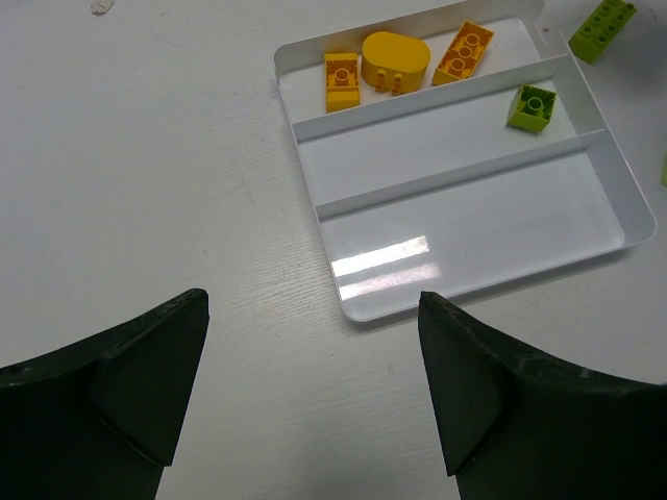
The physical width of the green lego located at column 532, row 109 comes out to 38 mm.
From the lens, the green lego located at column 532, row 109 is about 367 mm away.
